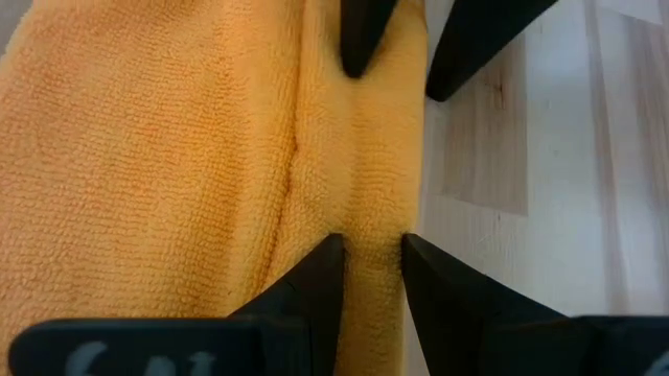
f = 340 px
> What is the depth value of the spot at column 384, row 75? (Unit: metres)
~0.127 metres.
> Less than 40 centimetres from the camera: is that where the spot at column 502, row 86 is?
Yes.
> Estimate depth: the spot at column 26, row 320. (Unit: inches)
~3.4 inches.
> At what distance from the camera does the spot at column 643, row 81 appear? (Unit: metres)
~0.167 metres.
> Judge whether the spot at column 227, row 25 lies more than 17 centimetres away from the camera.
No.
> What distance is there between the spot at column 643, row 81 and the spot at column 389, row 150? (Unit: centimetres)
~14.9 centimetres.
